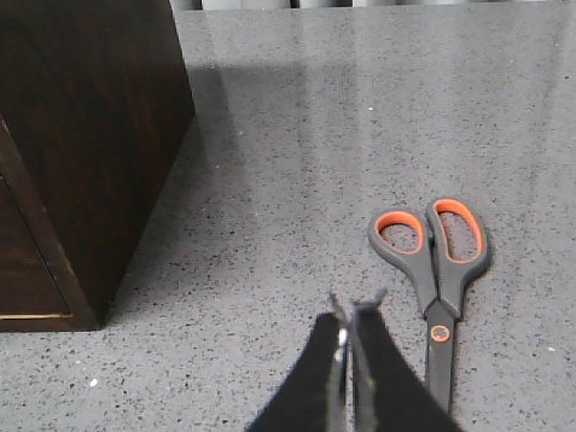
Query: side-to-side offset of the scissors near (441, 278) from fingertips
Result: right by 5.9 cm
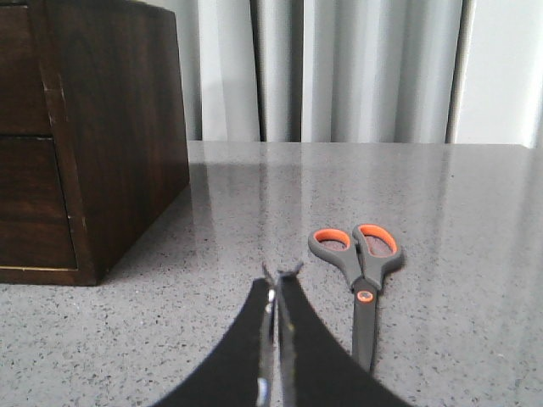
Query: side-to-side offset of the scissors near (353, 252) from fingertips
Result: right by 6.6 cm
